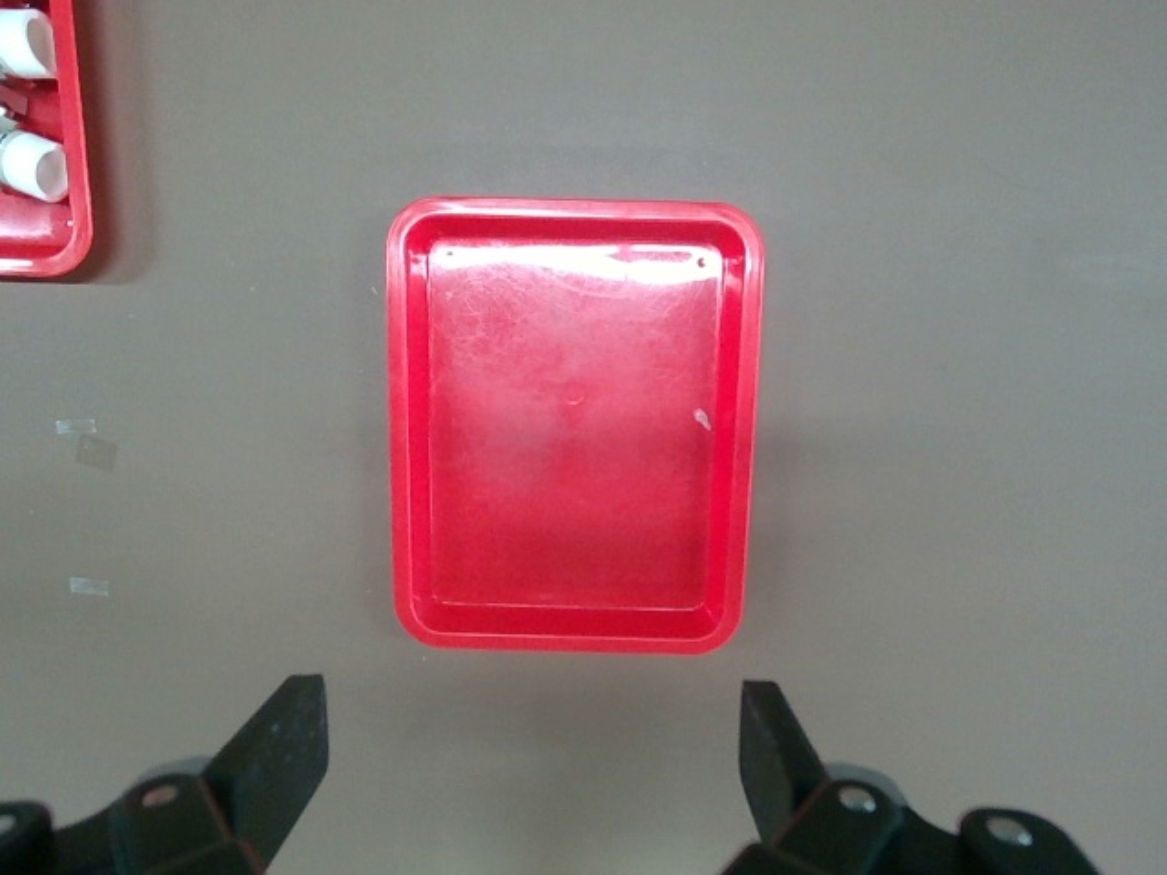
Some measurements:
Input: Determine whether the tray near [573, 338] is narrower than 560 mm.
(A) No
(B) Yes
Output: B
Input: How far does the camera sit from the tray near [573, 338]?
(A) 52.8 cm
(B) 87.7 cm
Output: A
